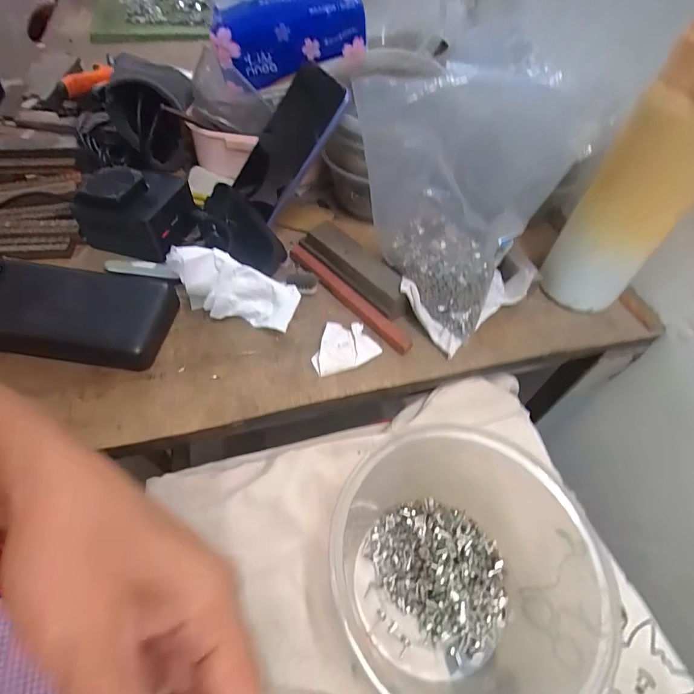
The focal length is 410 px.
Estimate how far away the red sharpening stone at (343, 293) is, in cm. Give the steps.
Edge pixels: (292, 246), (409, 349)
Physical size ≈ 13.5 cm
Size in the image = √((409 − 292)² + (349 − 246)²) = 156 px
Depth = focal length × physical size / size in the image = 410 × 13.5 / 156 = 35.5 cm
